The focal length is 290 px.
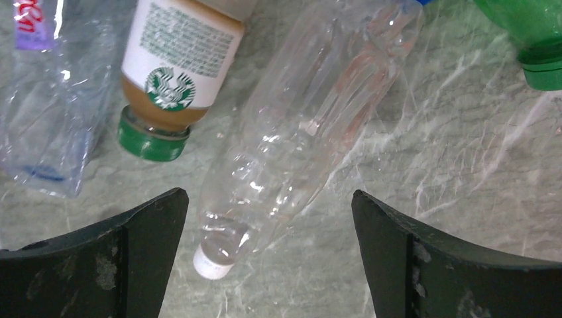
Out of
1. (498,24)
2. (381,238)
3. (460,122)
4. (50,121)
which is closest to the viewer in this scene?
(381,238)

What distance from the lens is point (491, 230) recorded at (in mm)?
205

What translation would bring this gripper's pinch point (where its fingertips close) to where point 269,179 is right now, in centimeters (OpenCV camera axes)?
(-0.2, -0.4, 6.2)

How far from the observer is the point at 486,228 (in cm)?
20.5

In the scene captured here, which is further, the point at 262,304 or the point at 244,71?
the point at 262,304

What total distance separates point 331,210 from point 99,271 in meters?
0.164

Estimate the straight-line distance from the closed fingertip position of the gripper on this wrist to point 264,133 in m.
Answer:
0.062

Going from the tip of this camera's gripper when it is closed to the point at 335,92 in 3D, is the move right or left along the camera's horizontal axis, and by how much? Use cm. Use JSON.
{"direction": "right", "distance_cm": 4.1}

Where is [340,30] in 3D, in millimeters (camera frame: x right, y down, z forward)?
(36, -77, 169)

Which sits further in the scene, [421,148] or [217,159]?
[217,159]

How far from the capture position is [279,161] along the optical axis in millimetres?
206

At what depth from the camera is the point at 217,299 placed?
0.873ft

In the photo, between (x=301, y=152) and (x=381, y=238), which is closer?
(x=381, y=238)

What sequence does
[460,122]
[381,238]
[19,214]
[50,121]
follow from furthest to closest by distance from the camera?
1. [19,214]
2. [50,121]
3. [460,122]
4. [381,238]

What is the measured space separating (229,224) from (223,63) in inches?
4.90

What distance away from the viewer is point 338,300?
9.76 inches

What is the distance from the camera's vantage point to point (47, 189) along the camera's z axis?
0.195 meters

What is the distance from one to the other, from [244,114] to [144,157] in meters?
0.068

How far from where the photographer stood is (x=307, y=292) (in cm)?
24.9

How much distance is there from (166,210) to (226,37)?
0.288 ft

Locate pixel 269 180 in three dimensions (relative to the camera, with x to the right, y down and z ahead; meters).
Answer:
(-0.008, 0.015, 0.212)

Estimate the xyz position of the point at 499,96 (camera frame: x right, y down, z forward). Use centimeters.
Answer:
(13.2, -3.9, 17.1)

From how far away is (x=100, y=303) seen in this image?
78 millimetres

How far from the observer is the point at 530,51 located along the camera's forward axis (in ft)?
0.470

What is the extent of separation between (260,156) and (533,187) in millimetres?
186

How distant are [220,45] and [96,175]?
0.165 meters

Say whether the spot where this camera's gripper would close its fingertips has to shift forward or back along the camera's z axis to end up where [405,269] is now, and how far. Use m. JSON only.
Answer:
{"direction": "back", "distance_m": 0.064}
